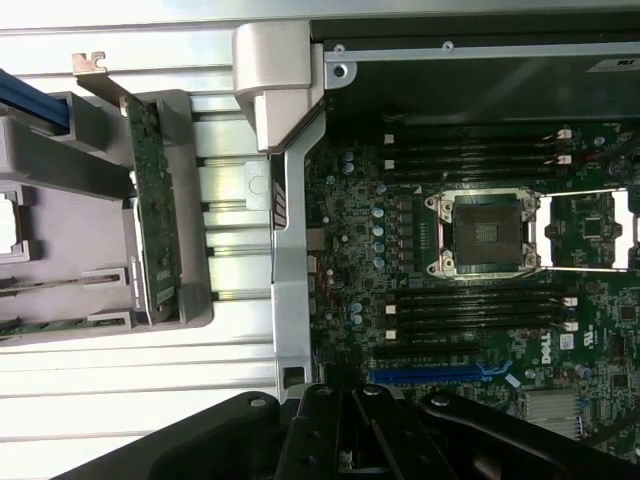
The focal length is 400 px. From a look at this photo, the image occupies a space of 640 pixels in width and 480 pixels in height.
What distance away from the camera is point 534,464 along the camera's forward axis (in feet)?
0.262

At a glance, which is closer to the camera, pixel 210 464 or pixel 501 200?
pixel 210 464

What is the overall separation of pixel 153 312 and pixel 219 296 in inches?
2.98

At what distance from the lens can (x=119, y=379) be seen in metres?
0.349

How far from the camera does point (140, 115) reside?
274 mm

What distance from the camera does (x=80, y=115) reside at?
0.307 metres

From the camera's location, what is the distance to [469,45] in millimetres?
179

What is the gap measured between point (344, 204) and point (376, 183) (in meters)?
0.032

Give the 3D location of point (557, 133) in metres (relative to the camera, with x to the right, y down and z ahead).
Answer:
(0.194, -0.091, 0.317)

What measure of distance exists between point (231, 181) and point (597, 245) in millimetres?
320

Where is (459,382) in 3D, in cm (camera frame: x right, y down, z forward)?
(12.0, 11.7, 33.4)

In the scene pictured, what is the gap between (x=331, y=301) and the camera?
1.067 ft

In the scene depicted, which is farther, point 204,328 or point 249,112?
point 204,328

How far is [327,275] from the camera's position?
325 mm

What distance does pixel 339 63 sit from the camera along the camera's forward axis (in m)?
0.180

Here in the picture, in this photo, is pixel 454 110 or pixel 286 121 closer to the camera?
pixel 286 121

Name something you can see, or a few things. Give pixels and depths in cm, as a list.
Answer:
- open processor socket (485, 233): 32.9 cm

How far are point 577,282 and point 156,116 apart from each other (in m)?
0.372
